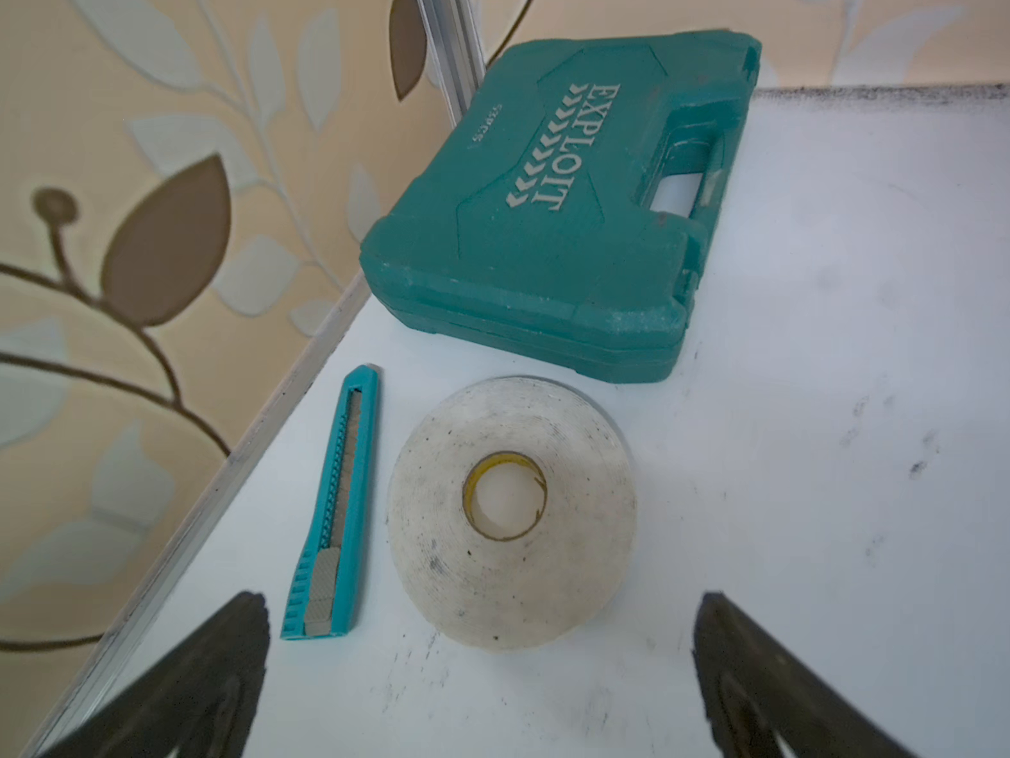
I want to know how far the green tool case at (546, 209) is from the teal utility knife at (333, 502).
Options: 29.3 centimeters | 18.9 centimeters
18.9 centimeters
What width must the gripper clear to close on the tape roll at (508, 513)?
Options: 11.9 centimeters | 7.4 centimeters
11.9 centimeters
